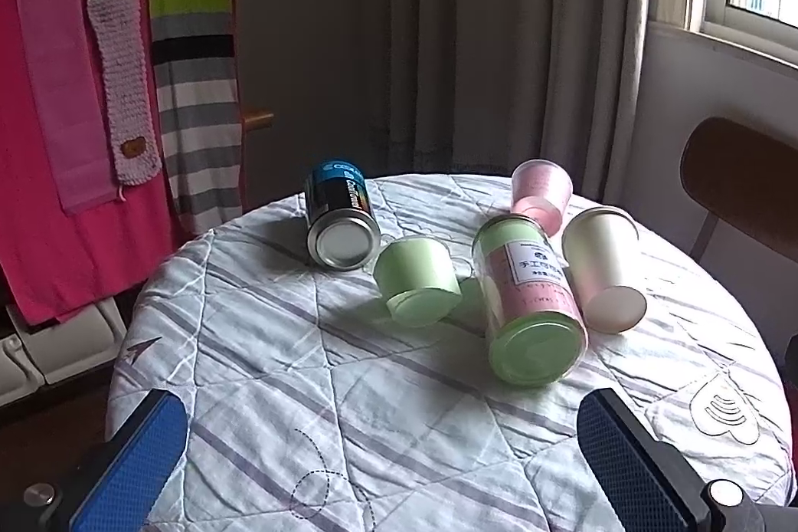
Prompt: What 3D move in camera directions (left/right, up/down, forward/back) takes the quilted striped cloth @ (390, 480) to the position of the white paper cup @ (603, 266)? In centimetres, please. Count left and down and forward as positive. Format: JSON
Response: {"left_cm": -17, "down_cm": -12, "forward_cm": 9}

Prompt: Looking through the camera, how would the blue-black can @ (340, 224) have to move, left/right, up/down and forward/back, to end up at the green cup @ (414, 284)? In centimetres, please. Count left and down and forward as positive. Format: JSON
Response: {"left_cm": -6, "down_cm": 5, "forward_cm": -6}

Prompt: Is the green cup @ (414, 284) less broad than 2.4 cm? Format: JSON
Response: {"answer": false}

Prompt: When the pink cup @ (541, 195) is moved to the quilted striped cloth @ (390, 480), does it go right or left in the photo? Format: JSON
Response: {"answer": "left"}

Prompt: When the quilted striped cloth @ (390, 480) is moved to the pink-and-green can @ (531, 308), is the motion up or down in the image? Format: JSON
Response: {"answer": "up"}

